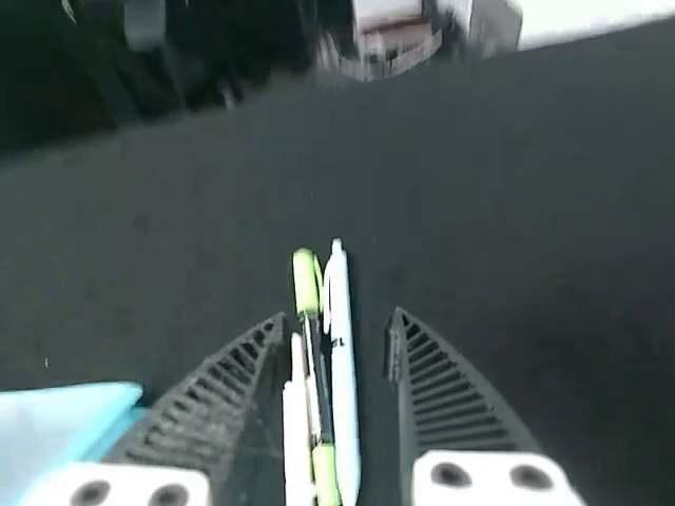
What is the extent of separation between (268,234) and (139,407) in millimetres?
121

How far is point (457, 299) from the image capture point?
10.10 inches

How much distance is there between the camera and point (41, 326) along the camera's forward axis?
11.71 inches

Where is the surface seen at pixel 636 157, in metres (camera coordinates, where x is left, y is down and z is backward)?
(-0.176, -0.053, -0.277)

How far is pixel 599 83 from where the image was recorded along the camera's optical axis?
30.7 cm

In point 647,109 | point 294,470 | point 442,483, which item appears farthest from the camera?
point 647,109

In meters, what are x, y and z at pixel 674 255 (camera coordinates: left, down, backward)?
(-0.175, 0.003, -0.245)

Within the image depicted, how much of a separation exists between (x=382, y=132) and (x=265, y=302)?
140 mm

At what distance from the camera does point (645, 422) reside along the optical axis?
0.692 feet

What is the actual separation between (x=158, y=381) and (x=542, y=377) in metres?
0.20

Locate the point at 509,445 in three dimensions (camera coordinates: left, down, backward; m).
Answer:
(-0.031, 0.034, -0.084)

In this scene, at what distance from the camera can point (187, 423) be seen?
0.290 ft

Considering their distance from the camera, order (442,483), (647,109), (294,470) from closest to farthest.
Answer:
(442,483)
(294,470)
(647,109)

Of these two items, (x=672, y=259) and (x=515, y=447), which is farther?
(x=672, y=259)

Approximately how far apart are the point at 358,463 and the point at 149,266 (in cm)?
17.7

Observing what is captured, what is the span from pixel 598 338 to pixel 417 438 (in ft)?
0.61

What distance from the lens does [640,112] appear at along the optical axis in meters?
0.29

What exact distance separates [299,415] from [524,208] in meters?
0.17

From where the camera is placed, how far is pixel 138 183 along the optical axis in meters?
0.34

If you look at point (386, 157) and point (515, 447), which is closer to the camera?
point (515, 447)

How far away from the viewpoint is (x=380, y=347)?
0.25 metres

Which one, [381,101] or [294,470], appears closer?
[294,470]

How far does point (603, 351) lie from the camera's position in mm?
229
